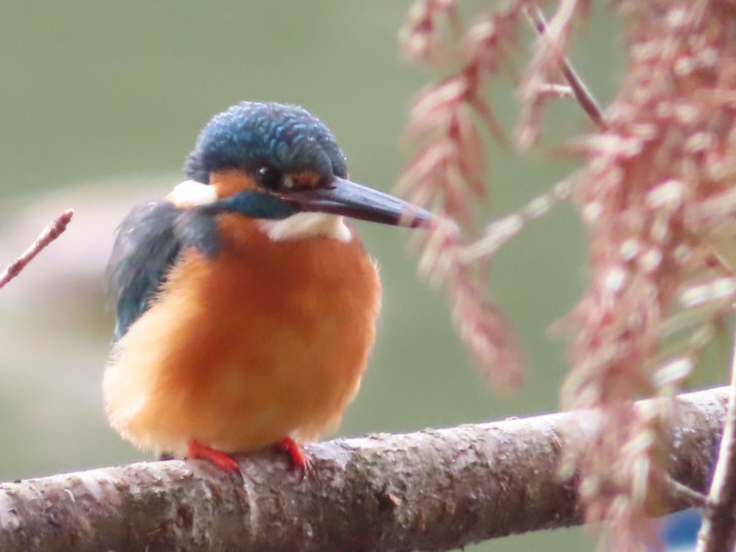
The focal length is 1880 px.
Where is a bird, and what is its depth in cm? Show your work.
Location: (247, 292)
Endpoints: (190, 459), (307, 112)
Size in the image = √((307 - 190)² + (459 - 112)²) = 366 px
Actual size ≈ 11.2 cm
Distance = focal length · actual size / size in the image = 1880 · 11.2 / 366 = 57.5 cm
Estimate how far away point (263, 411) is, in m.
0.556
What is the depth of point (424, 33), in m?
0.309
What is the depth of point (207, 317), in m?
0.562
